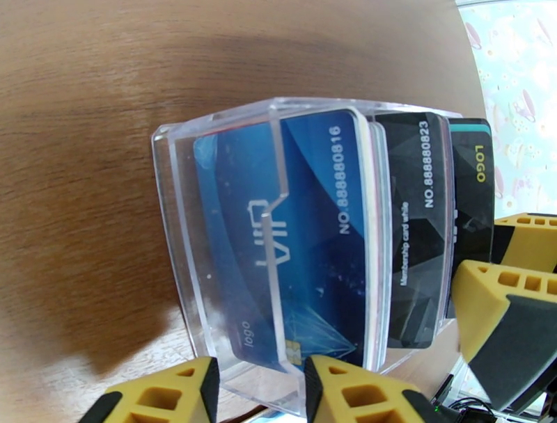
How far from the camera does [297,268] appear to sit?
8.2 cm

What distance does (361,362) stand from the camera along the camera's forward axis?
3.10 inches

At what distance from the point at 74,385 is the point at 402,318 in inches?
4.93

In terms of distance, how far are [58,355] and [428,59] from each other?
336 mm

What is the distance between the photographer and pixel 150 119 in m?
0.090

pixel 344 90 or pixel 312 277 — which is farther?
pixel 344 90

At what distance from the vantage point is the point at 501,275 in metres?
0.086

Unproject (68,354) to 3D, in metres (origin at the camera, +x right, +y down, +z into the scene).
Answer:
(-0.071, 0.049, 0.077)

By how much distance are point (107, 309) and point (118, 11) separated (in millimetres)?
107

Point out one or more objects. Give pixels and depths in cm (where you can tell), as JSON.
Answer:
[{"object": "clear plastic rack", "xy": [170, 209]}, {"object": "credit cards", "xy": [313, 229], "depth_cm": 7.6}]

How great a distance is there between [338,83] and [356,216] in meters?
0.102

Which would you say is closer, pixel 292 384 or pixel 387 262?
pixel 387 262

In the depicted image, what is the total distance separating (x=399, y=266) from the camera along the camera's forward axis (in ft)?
0.290

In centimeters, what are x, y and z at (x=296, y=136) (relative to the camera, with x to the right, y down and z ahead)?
(0.7, -2.1, 7.2)

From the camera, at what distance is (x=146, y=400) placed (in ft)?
0.203

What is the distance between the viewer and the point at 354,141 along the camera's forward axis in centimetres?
6.6

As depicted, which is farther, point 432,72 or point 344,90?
point 432,72

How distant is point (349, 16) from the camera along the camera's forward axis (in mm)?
144
